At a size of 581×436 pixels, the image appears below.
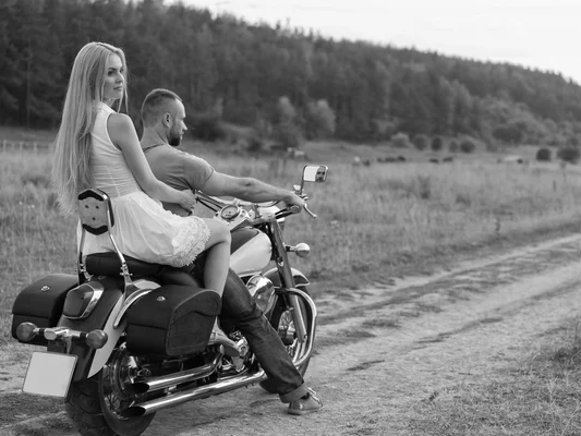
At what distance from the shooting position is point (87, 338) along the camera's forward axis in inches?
159

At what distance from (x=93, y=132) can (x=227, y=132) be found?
2592 inches

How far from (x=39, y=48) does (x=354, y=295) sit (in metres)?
44.7

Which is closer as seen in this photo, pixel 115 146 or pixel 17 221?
pixel 115 146

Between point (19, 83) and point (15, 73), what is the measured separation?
63 centimetres

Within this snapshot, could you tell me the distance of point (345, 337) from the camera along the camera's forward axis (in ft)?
24.4

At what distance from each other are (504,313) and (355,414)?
4058 millimetres

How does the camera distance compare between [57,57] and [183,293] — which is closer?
[183,293]

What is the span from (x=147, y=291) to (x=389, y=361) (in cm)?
278

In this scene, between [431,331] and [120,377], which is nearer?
[120,377]

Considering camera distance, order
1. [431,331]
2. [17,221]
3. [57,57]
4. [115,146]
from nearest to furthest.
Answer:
[115,146] → [431,331] → [17,221] → [57,57]

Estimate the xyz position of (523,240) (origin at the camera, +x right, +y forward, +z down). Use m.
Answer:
(4.15, 15.35, 0.40)

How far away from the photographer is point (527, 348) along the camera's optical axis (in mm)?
7207

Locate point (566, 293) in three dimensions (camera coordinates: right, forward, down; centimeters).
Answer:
(323, 1011, 89)

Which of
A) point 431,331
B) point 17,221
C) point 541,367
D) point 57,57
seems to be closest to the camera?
point 541,367

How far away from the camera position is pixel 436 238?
47.9 feet

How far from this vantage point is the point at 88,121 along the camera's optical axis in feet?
14.2

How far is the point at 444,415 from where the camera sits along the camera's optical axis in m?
5.14

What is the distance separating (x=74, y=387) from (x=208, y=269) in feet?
3.13

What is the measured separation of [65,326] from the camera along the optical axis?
4201mm

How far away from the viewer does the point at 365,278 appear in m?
10.6

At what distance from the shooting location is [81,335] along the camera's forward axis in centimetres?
407

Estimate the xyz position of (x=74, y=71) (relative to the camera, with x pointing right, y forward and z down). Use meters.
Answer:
(-1.11, 4.41, -0.75)
